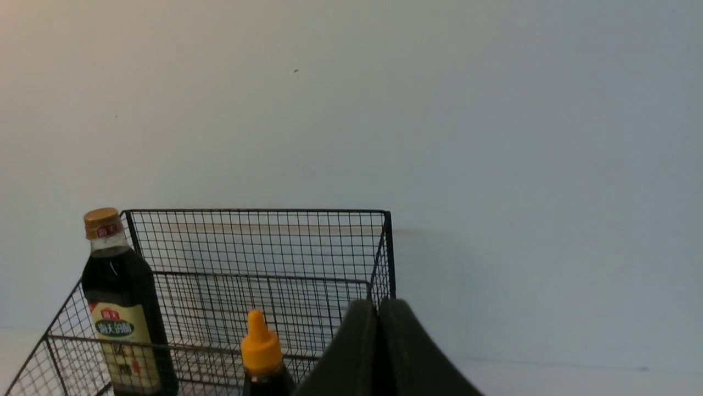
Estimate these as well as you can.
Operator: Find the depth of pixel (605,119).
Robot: approximately 51.5 cm
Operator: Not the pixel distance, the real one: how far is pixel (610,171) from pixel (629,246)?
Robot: approximately 9.5 cm
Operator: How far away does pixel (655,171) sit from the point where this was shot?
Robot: approximately 52.4 cm
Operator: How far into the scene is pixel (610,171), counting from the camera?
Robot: approximately 53.5 cm
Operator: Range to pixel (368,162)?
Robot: approximately 59.7 cm
